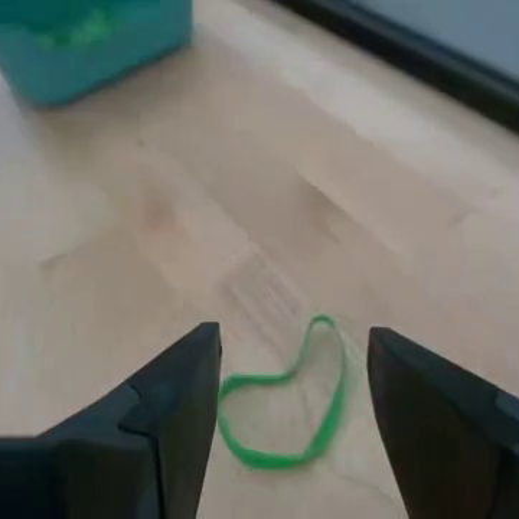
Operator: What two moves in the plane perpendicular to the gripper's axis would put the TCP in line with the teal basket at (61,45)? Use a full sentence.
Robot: The alignment correction needed for the teal basket at (61,45) in the gripper's frame is 13.1 cm to the left and 8.0 cm up.
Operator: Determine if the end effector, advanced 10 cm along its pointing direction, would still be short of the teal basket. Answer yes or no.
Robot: yes
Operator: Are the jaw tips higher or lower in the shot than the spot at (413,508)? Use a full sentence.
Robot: The jaw tips are higher in the shot.
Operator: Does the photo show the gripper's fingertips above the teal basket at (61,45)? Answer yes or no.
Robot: No.
